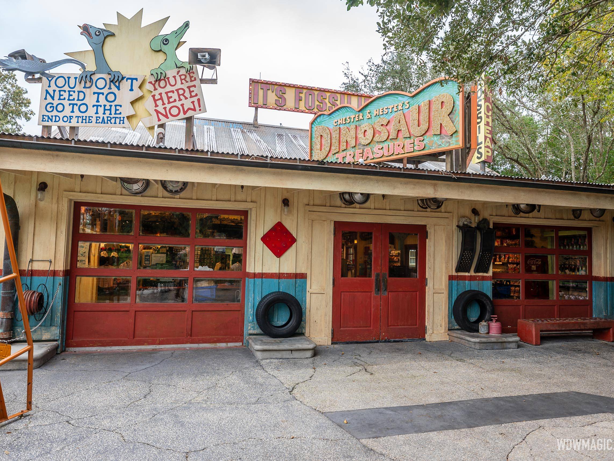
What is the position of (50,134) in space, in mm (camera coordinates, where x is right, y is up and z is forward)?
(-3888, 1450, 5985)

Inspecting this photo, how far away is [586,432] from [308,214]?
176 inches

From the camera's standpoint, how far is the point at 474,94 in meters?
6.70

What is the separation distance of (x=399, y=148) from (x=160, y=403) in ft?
18.6

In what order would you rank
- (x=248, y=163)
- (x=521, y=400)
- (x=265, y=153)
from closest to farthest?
(x=521, y=400), (x=248, y=163), (x=265, y=153)

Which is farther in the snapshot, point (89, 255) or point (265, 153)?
point (265, 153)

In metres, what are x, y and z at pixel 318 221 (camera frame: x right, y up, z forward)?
(0.19, 0.15, 6.76)

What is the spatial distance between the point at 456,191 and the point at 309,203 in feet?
7.53

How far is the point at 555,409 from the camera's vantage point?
408 cm

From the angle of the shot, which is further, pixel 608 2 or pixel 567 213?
pixel 567 213

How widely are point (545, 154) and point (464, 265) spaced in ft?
52.4

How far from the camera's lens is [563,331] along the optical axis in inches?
287

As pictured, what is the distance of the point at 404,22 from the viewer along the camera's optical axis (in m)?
6.23

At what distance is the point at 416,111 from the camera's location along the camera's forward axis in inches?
282

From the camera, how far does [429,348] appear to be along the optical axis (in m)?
6.67

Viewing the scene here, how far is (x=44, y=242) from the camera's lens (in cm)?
571

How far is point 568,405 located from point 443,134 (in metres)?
4.30

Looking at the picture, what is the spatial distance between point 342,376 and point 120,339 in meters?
3.43

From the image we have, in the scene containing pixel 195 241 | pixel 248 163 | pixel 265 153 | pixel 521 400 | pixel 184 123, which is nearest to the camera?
pixel 521 400

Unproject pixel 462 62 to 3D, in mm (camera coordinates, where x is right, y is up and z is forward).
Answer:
(2396, 2577, 6181)

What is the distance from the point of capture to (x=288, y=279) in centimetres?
655

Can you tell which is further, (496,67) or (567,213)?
(567,213)

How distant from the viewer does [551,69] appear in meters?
6.20
